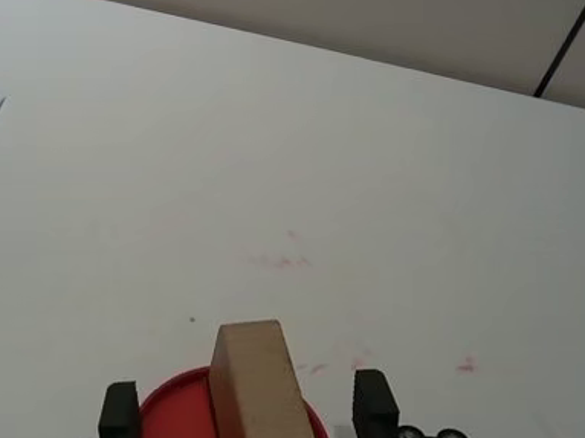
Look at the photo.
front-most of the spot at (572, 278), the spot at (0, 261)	the spot at (0, 261)
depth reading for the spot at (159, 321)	21.9 centimeters
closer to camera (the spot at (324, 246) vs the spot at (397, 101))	the spot at (324, 246)
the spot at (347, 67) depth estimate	36.9 centimeters
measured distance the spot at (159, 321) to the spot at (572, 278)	18.8 centimeters
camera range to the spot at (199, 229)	25.8 centimeters
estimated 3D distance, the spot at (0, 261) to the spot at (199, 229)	8.2 centimeters
